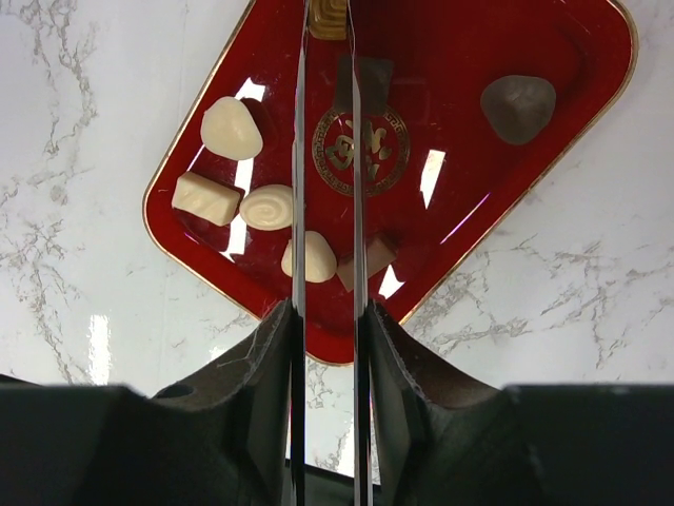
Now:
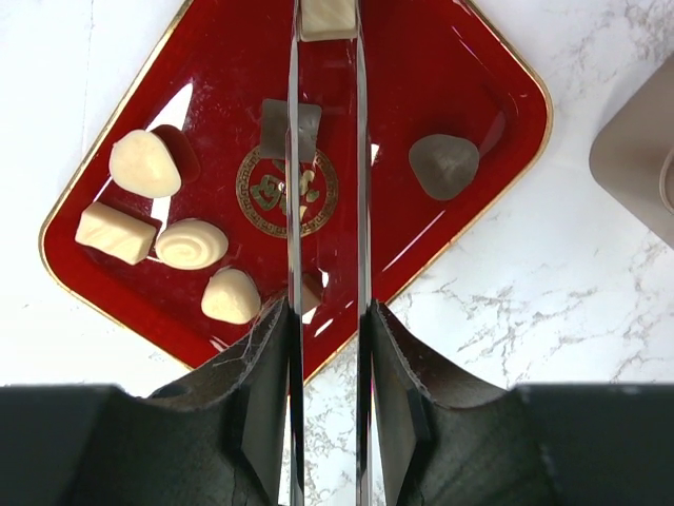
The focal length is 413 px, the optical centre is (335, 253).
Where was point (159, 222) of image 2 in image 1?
[242, 190]
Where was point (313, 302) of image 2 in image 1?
[389, 258]
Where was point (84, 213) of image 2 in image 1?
[179, 179]
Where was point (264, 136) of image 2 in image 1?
[338, 97]
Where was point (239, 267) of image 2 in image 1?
[315, 228]
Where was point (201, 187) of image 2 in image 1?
[280, 151]
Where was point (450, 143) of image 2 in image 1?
[522, 83]
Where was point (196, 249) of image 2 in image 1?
[276, 208]
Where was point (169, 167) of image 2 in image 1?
[251, 129]
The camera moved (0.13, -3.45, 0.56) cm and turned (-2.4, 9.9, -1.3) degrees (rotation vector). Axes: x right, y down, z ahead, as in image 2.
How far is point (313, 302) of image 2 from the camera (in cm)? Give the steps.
Same point in image 1: (389, 258)
Lens distortion: small
Without the rotation = (389, 258) rotated by (2.4, -9.9, 1.3) degrees = (317, 241)
Shift in y = 241 - 302 = -61 px
Pixels from centre = 241 - 253 = -12 px
Depth = (focal length · move down - pixels from centre · move ahead) / shift = (413 · (-3.45) - (-12) · 0.56) / (-61) = (-1424.85 - (-6.72)) / (-61) = -1418.13 / (-61) = 23.2 cm
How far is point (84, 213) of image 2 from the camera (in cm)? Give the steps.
Same point in image 1: (179, 179)
Lens distortion: small
Without the rotation = (179, 179) rotated by (2.4, -9.9, 1.3) degrees = (91, 149)
Shift in y = 149 - 213 = -64 px
Pixels from centre = 149 - 253 = -104 px
Depth = (focal length · move down - pixels from centre · move ahead) / shift = (413 · (-3.45) - (-104) · 0.56) / (-64) = (-1424.85 - (-58.24)) / (-64) = -1366.61 / (-64) = 21.4 cm
